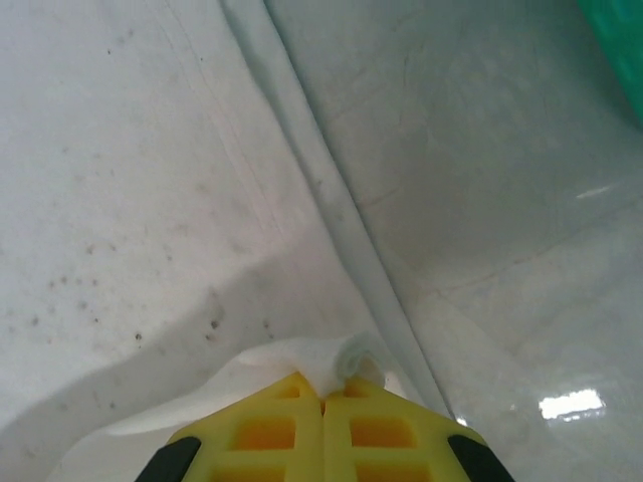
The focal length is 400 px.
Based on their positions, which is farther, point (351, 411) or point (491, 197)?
point (491, 197)

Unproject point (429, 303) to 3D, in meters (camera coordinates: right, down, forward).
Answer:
(0.034, 0.018, 0.118)

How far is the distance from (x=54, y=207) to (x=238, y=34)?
3.72 inches

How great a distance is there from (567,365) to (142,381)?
146 mm

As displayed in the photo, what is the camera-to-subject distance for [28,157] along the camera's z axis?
0.145 meters

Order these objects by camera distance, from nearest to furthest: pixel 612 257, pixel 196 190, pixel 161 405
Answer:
pixel 612 257
pixel 196 190
pixel 161 405

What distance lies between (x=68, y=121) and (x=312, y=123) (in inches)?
3.52

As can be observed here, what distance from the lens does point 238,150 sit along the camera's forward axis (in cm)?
12.4

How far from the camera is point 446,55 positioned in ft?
0.342

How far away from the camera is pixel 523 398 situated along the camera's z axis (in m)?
0.116

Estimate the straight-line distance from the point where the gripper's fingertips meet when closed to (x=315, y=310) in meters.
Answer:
0.038

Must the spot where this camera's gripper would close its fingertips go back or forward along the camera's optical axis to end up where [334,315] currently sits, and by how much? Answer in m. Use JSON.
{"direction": "forward", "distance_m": 0.034}

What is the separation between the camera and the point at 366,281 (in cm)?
12.2

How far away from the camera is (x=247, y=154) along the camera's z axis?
0.406ft

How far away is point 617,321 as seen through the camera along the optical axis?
0.348ft

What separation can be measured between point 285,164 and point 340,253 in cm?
3.2

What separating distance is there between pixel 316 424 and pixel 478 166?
0.261ft

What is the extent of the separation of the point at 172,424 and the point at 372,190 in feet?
0.384

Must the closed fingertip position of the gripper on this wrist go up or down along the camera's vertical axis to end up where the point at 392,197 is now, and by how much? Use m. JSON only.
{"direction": "up", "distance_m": 0.048}

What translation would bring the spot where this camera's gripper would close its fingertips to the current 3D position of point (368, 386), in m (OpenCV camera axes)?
(0.009, -0.006, -0.013)

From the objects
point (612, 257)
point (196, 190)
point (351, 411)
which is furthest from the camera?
point (196, 190)

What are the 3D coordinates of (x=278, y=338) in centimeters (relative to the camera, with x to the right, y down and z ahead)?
(-1.3, 3.3, 13.3)

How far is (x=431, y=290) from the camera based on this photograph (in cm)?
11.7

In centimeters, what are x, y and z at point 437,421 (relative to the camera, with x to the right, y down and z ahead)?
(2.0, 3.0, 6.6)

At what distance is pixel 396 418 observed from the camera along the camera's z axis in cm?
7.0

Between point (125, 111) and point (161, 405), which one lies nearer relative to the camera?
point (125, 111)
